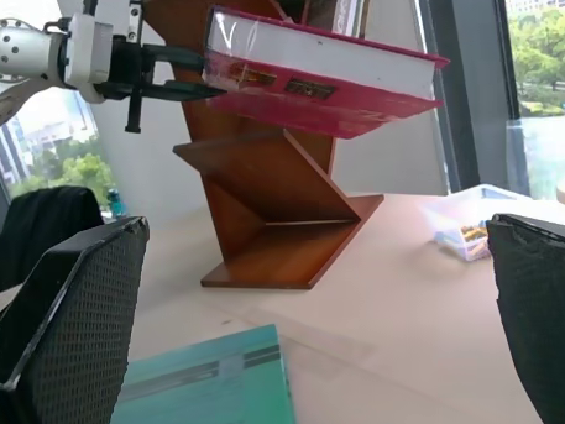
Along the viewing direction, how far away is the book at pixel (318, 74) (inches)? Answer in JSON.

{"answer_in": 13.3}

Which is the far one, the spot at pixel (563, 393) or the spot at pixel (131, 115)? Answer in JSON.

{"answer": "spot at pixel (131, 115)"}

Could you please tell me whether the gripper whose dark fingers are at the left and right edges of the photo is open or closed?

It is open.

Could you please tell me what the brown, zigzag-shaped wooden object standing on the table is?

It appears to be a wooden shelf or book stand.

Check which of the spot at pixel (545, 336) and the spot at pixel (251, 287) is farther from the camera. Answer in JSON.

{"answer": "spot at pixel (251, 287)"}

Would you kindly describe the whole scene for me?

A robot arm at the upper left is holding a thick red book in front of a brown wooden shelf on a pale table. A teal-green book lies in the foreground, and a clear plastic container sits to the right. Windows in the background show trees outside.

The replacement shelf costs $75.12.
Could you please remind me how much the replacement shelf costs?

The replacement shelf costs $75.12.

Which one is closer up, the spot at pixel (397, 365) or the spot at pixel (531, 228)? Answer in JSON.

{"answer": "spot at pixel (531, 228)"}

